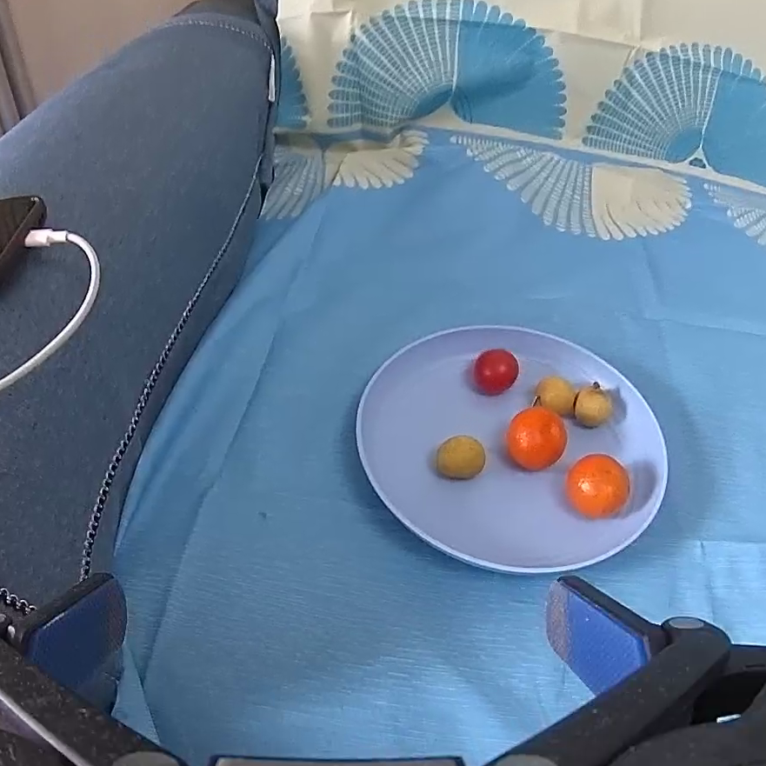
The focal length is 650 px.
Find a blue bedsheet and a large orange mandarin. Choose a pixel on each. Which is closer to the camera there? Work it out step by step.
Blue bedsheet: at (293, 622), depth ≈ 32.8 cm
Large orange mandarin: at (534, 437), depth ≈ 36.7 cm
Depths: 32.8 < 36.7
Answer: blue bedsheet
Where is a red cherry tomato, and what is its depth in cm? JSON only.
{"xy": [496, 367], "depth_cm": 41.7}
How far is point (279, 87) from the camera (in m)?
0.61
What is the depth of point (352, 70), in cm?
58.7
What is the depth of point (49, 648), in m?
0.10
